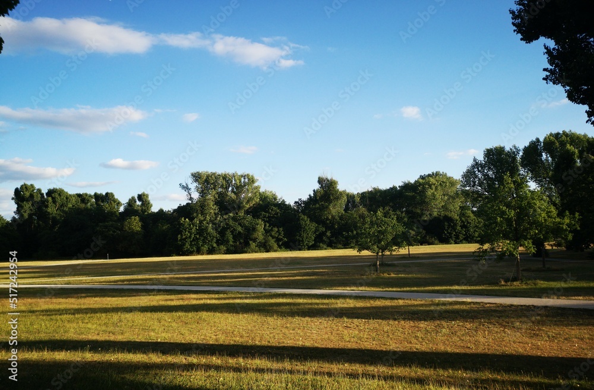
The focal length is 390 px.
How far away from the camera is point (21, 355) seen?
8656 millimetres

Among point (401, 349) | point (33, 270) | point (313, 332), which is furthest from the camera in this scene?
point (33, 270)

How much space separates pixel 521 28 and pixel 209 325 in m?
13.5

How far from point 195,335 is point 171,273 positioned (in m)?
22.1

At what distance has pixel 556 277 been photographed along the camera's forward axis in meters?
23.0

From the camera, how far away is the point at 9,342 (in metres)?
10.1

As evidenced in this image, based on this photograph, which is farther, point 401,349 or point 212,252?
point 212,252

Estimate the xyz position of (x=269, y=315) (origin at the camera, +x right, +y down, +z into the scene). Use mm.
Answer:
(-973, 4237, 13906)

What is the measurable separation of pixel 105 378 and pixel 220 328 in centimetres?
550

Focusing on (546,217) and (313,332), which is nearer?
(313,332)

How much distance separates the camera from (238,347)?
998cm

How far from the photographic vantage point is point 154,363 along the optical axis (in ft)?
26.6

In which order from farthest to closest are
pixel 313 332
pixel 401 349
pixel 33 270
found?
pixel 33 270
pixel 313 332
pixel 401 349

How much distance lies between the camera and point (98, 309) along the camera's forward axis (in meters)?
15.3

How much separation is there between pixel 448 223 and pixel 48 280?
6731 centimetres

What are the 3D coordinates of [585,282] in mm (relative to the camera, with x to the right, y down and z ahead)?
(14721, 4463, 20109)

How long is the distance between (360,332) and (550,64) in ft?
32.6

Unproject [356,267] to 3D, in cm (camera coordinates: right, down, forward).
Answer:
(521, 635, 3447)

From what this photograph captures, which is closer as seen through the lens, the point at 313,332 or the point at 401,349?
the point at 401,349

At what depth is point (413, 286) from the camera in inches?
823

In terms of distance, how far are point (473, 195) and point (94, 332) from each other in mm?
75133

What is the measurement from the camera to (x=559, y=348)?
31.6 ft

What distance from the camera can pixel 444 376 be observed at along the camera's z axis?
25.1 feet
